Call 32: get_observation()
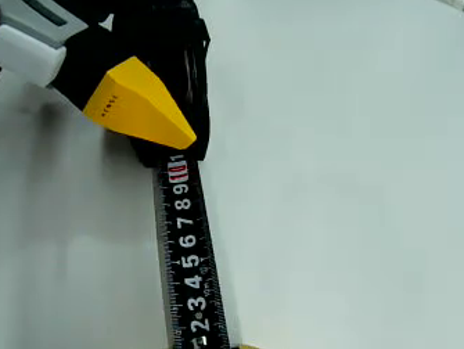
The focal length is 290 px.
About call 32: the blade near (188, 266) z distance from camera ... 11.7 centimeters
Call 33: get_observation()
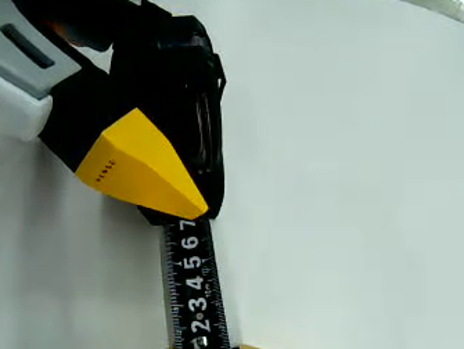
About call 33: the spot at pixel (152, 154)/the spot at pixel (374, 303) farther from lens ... The spot at pixel (374, 303)
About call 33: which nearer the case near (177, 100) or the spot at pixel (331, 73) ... The case near (177, 100)
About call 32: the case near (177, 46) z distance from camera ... 13.2 centimeters
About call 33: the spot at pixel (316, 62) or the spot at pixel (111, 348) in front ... The spot at pixel (111, 348)
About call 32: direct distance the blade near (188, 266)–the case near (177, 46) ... 10.3 centimeters
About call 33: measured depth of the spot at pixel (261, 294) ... 13.2 centimeters
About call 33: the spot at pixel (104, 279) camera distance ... 13.2 centimeters
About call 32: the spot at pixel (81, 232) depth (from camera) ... 14.3 centimeters
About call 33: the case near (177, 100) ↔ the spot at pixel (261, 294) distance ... 9.6 centimeters
